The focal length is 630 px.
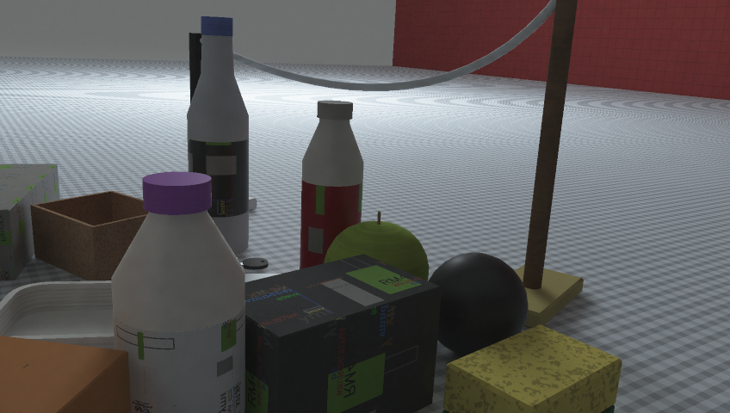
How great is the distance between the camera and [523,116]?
2080mm

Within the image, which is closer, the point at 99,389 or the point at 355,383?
the point at 99,389

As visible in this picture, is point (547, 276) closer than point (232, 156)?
Yes

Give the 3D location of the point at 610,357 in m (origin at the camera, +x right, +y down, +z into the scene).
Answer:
(0.149, 0.092, 0.382)

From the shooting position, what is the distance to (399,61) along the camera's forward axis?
5.845 m

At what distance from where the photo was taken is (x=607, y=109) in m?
2.483

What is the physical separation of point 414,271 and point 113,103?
1646mm

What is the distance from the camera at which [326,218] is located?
52.9cm

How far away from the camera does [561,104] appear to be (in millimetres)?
507

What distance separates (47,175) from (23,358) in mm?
460

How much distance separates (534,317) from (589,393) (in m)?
0.140

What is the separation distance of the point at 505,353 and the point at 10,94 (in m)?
2.060

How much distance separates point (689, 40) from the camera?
140.37 inches

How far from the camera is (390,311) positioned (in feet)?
1.134

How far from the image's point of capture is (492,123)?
1850mm

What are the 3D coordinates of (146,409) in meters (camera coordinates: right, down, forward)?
(-0.098, 0.091, 0.283)

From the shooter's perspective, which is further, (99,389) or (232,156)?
(232,156)
